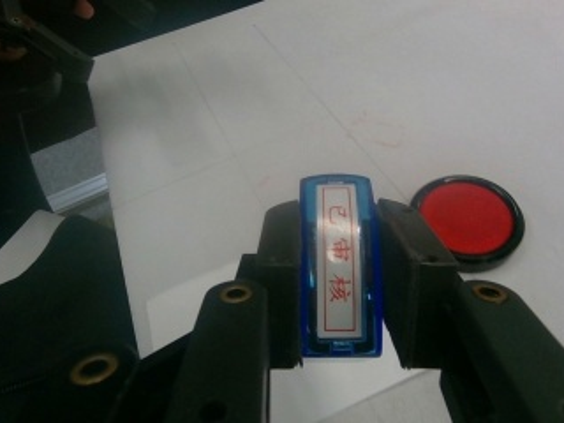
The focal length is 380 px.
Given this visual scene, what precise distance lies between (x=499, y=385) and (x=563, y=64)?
1.249 feet

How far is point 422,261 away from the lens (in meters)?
0.072

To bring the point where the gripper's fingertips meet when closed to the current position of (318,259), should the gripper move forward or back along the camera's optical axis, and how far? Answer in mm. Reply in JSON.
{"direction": "back", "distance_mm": 23}

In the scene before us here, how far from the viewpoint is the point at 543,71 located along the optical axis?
1.051ft

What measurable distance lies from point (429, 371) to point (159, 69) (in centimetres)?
39.4

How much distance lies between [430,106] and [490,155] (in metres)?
0.070

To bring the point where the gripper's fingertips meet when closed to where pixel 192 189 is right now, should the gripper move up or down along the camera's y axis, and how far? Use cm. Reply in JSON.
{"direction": "up", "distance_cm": 2.4}

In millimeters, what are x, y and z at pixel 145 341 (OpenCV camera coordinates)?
(-83, 79, 239)

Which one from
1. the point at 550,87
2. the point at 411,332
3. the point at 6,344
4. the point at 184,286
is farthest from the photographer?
the point at 550,87

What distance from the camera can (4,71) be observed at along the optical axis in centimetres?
32.9

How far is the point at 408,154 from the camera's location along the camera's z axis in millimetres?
291

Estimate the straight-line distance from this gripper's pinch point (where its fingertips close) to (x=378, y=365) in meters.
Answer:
0.125

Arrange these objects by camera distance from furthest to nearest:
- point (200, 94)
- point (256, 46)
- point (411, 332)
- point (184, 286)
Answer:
point (256, 46) > point (200, 94) > point (184, 286) > point (411, 332)

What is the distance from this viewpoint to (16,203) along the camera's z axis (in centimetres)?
41.7

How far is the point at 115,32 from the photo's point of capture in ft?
1.613

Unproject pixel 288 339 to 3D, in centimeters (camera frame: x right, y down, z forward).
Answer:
(0.1, 2.6, 7.7)

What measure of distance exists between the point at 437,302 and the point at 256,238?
202 mm

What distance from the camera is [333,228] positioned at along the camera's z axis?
0.091 m

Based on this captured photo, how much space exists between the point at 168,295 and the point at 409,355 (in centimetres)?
20.7

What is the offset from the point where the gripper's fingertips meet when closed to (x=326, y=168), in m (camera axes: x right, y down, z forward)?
(0.020, -0.040, 0.185)

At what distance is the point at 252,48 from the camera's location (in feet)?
1.380

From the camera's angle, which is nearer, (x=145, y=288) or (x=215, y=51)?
(x=145, y=288)

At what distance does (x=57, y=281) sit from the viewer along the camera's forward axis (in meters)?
0.318

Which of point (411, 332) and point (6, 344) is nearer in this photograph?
point (411, 332)

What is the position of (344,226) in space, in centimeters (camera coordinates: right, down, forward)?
(1.5, 0.4, 9.1)

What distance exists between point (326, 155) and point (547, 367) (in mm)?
262

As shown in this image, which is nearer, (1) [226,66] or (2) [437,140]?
(2) [437,140]
